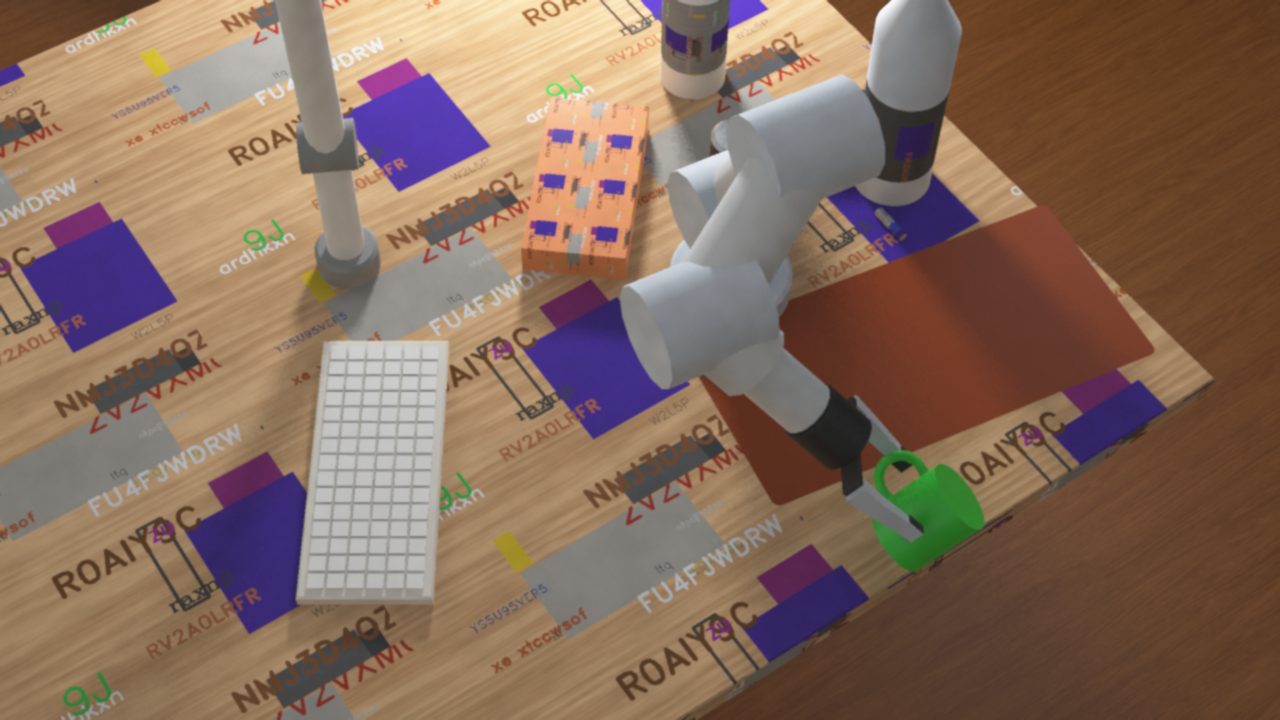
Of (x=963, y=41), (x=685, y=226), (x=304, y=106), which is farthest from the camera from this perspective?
(x=963, y=41)

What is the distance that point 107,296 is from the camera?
2029mm

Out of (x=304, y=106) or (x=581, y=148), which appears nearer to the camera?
(x=304, y=106)

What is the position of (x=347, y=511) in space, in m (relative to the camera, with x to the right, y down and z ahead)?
(-0.286, 0.148, 1.863)

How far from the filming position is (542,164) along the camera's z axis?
2.093m

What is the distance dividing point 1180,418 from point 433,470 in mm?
1483

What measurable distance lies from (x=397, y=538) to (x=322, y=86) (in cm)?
43.9

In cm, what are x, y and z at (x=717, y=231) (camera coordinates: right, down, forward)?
(6.8, -11.3, 167.1)

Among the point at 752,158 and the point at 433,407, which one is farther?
the point at 433,407

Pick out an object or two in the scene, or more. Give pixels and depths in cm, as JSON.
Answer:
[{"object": "battery", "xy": [890, 224], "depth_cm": 208.6}, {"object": "box", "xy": [586, 189], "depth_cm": 207.3}]

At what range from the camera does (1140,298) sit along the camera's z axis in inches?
121.30

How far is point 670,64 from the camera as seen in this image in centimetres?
216.9

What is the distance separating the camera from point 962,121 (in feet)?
10.808

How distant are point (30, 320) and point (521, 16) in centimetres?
67.6

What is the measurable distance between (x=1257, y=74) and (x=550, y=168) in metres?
1.770

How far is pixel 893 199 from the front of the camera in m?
2.105

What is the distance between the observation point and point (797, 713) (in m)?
2.660

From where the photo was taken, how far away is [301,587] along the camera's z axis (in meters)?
1.818
